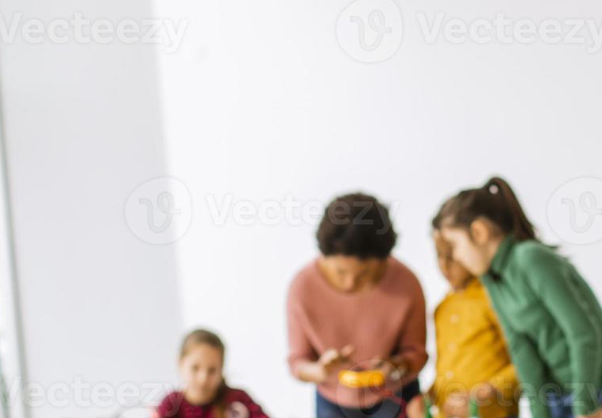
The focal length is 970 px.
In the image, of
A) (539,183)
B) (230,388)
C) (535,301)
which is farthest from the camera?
(539,183)

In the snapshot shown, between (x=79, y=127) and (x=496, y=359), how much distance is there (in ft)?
10.3

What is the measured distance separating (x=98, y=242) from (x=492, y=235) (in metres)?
2.96

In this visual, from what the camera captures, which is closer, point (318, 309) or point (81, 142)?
point (318, 309)

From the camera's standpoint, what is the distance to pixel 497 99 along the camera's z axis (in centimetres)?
502

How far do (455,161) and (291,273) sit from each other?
1.17 meters

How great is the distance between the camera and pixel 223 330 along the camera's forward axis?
18.9ft

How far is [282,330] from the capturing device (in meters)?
5.61

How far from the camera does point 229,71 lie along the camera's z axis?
18.7ft

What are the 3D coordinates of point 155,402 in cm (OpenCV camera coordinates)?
(-85, 114, 581)

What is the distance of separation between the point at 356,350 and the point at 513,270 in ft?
2.90

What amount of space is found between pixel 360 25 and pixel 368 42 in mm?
114

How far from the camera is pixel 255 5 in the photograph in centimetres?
562

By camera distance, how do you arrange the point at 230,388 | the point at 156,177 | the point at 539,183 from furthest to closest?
the point at 156,177 → the point at 539,183 → the point at 230,388

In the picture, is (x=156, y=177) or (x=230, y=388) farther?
(x=156, y=177)

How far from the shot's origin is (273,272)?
5624 millimetres

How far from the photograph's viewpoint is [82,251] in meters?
5.91

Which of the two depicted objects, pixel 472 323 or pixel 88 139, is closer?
pixel 472 323

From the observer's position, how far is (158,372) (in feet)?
19.1

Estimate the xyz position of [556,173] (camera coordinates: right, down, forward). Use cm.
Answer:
(131, -18, 488)

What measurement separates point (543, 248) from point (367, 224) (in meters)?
0.80

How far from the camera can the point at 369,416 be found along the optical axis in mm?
4102

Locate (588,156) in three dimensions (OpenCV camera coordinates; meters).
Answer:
(1.45, -0.26, 4.79)
